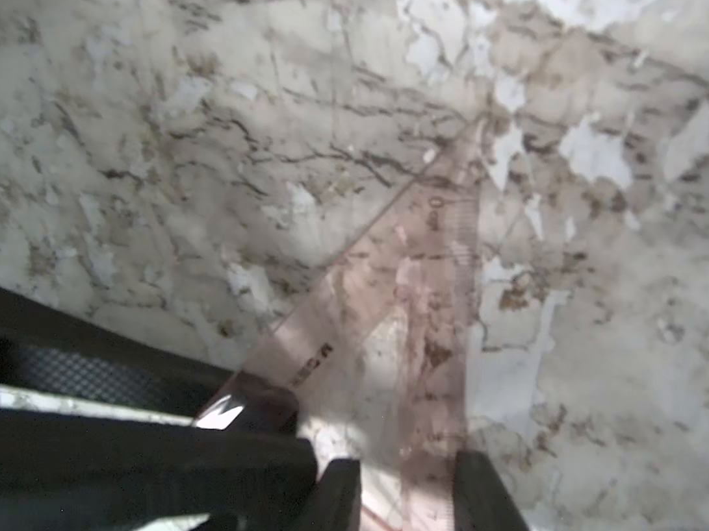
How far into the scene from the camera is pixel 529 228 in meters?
0.08

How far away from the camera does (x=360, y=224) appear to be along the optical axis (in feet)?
0.29

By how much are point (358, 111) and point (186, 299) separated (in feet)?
0.20

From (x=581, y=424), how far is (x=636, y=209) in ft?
0.14

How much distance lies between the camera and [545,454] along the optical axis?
0.296 feet

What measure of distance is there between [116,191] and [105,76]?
2.4 centimetres

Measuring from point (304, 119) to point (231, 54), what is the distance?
1.9 centimetres

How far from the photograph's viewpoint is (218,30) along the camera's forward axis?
0.09 meters

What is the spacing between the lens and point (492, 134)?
0.246 feet

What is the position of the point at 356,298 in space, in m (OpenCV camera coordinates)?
(0.001, 0.006, 0.094)

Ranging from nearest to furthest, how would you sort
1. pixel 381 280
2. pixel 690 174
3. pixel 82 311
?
pixel 690 174, pixel 381 280, pixel 82 311

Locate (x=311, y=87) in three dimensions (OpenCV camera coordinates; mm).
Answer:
(-8, -32, 84)

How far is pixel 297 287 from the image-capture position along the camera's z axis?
0.10m

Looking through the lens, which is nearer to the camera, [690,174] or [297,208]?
[690,174]

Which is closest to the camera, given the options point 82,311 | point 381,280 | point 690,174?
point 690,174

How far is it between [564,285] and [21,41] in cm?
13.0

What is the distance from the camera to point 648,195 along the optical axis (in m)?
0.07

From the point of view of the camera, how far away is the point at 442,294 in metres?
0.09

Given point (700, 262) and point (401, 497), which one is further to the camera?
point (401, 497)

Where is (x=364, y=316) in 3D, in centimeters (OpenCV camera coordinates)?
(0.3, 1.0, 9.5)

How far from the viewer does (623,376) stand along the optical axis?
79 mm

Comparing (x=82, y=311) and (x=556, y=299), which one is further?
(x=82, y=311)

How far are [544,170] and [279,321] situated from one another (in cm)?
6.5
